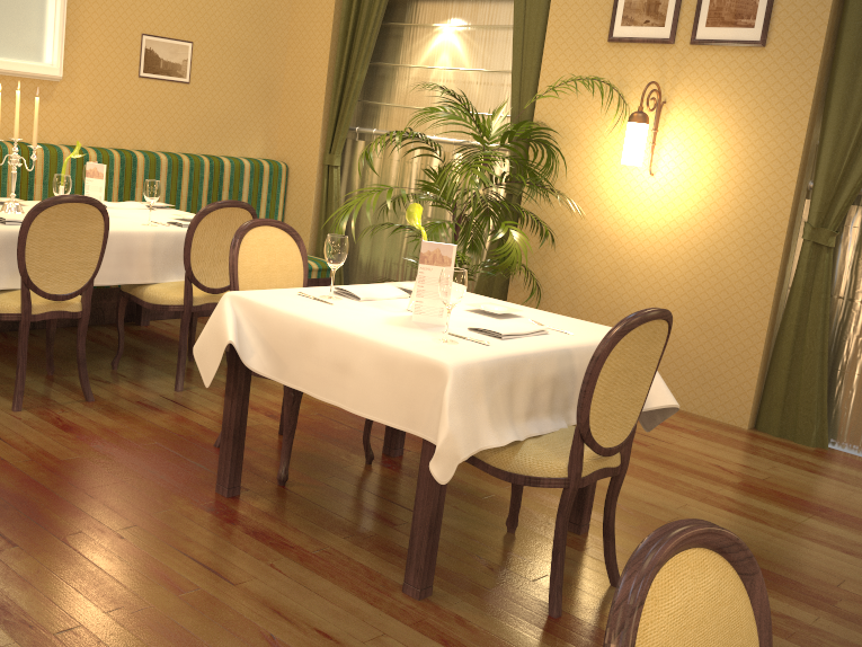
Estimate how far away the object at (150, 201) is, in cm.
507.7
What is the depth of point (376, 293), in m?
3.740
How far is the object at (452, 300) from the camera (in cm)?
307.5
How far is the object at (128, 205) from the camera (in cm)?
575.6
